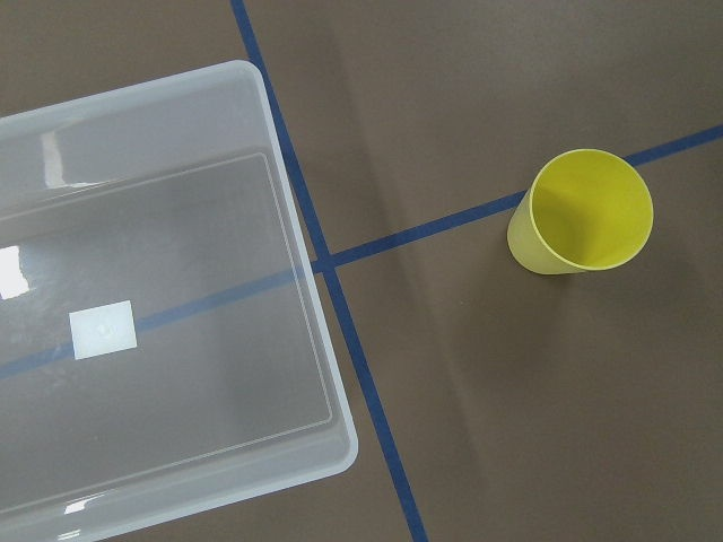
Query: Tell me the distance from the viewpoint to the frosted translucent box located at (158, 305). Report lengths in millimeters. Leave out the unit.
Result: 387
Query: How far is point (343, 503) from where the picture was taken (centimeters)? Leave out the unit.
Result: 36.8
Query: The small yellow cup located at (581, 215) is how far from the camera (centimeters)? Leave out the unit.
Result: 39.1
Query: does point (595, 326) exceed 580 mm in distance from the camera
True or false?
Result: false
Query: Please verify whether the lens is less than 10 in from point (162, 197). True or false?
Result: false
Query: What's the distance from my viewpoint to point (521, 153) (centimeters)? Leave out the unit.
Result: 41.3
